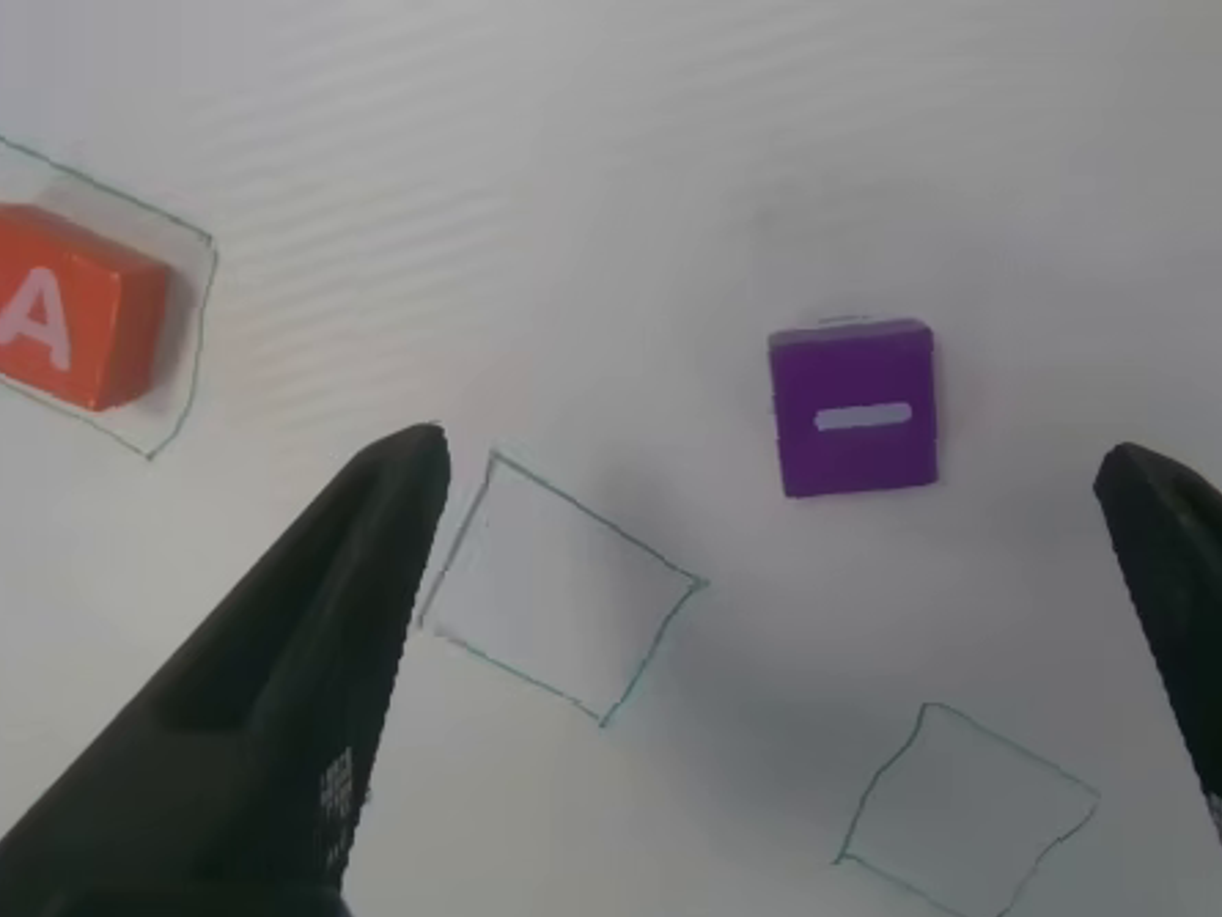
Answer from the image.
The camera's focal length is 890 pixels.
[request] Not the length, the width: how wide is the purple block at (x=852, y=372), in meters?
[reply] About 0.030 meters.
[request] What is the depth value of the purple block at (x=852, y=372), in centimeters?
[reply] 16.3 centimeters, roughly.
